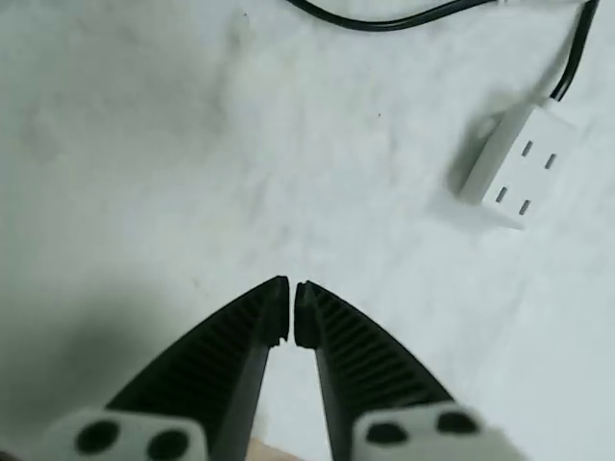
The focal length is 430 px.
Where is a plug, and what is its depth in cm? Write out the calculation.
Pixel: (515, 172)
Edge pixels: (491, 215), (554, 102)
Span in pixels = √((554 - 491)² + (215 - 102)²) = 129 px
Real span ≈ 5.9 cm
Distance from the camera = focal length × real span / span in pixels = 430 × 5.9 / 129 = 19.7 cm
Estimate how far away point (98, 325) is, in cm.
20.4
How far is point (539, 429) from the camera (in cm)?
22.9
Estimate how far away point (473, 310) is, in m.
0.216
